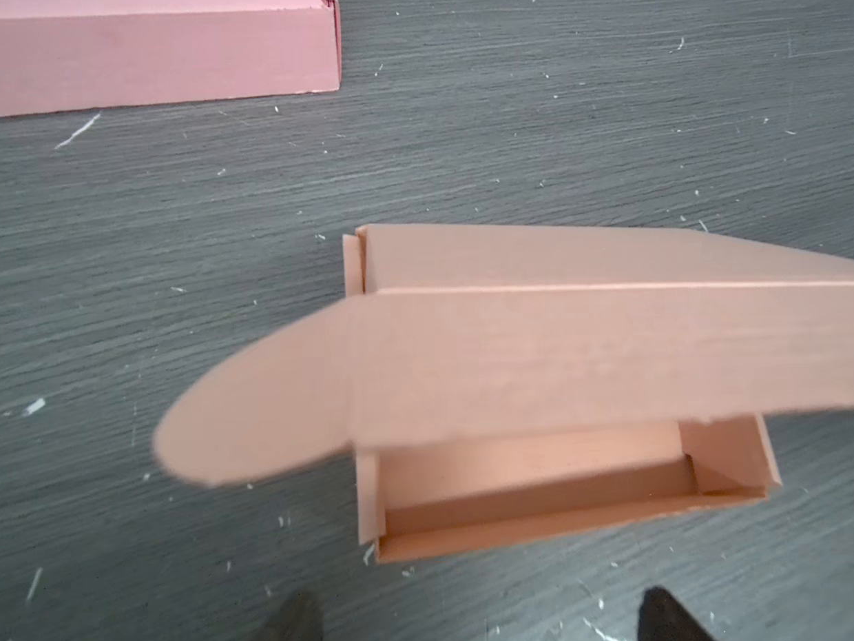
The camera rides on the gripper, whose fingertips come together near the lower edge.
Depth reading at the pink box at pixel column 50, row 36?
Approximately 0.178 m.

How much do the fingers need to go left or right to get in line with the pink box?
Left by 0.161 m.

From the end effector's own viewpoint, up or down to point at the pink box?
Up.

